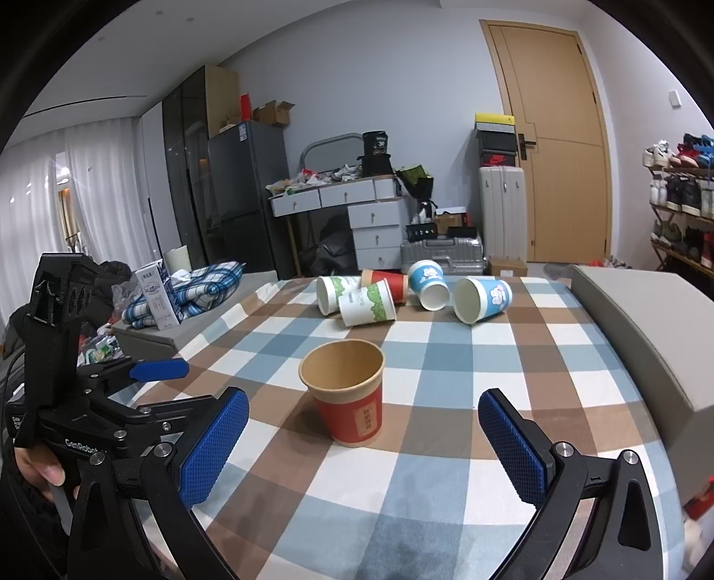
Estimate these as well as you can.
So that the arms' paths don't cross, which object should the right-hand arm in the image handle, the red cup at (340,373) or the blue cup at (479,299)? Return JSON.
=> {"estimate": "the blue cup"}
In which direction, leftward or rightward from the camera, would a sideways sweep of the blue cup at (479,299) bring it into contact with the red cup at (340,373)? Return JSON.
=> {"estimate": "leftward"}
